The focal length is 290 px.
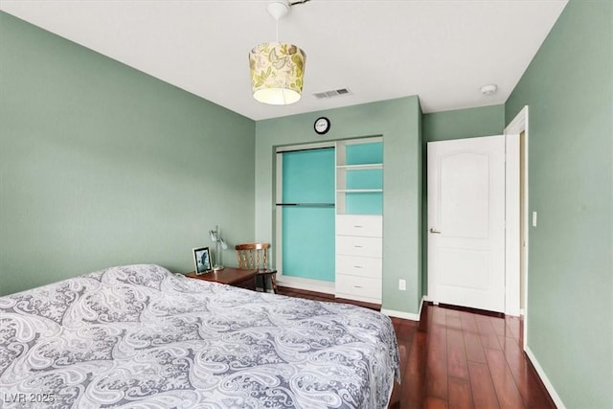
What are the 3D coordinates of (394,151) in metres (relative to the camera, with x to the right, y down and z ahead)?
(1.02, -0.61, 3.34)

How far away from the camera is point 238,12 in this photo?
1.86 m

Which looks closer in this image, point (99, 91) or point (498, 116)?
point (99, 91)

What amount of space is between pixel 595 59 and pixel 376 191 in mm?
2309

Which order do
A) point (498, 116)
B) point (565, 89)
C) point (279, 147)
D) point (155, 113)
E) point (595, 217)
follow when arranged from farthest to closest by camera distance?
point (279, 147)
point (498, 116)
point (155, 113)
point (565, 89)
point (595, 217)

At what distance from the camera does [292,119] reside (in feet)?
13.1

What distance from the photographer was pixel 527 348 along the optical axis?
2.43 meters

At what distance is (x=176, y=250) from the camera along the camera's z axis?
9.80 feet

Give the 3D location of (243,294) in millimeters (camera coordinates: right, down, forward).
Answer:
(-484, 695, 2225)

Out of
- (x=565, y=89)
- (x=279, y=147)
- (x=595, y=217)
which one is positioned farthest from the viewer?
(x=279, y=147)

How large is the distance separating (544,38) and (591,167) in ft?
4.00

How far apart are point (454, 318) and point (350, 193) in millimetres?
1947

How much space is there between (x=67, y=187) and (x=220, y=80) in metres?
1.62

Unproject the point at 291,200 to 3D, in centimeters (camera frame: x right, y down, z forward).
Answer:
(-23, -6, 442)

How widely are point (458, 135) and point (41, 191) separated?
13.8 feet

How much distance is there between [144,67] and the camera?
8.57 feet

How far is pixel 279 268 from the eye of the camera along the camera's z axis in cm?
448

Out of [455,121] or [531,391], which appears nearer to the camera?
[531,391]

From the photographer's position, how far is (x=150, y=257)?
273 cm

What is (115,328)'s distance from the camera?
5.48ft

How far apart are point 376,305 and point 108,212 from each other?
3.02 m

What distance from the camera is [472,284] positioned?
3.46 meters

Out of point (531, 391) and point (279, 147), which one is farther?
point (279, 147)
